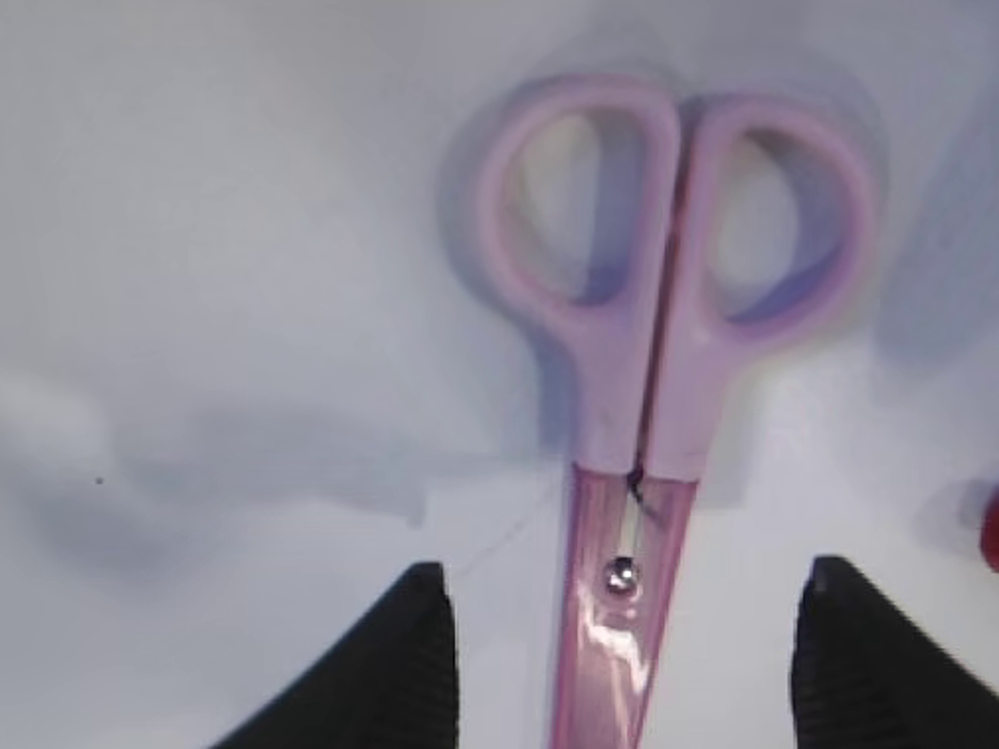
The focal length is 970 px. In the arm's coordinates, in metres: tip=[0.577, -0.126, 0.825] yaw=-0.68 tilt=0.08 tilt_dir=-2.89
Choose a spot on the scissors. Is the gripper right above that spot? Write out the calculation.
Scissors: pixel (655, 350)
Going straight down, the gripper lands at: (626, 478)
Gap right in the picture: about 0.003 m
Gap up in the picture: about 0.020 m
Picture right, in the arm's axes = (cos(yaw), sin(yaw)) = (cos(-0.68), sin(-0.68)) = (0.778, -0.629)
Picture up, in the arm's axes = (-sin(yaw), cos(yaw)) = (0.629, 0.778)
Move = gap right * picture right + gap up * picture up = 0.003 * (0.778, -0.629) + 0.020 * (0.629, 0.778) = (0.015, 0.014) m
Target = tip + move = (0.577, -0.126) + (0.015, 0.014) = (0.592, -0.112) m
Length of the move = sqrt(0.015^2 + 0.014^2) = 0.021 m
Lined up (within 0.02 m)? 0.021 >= 0.02, so no
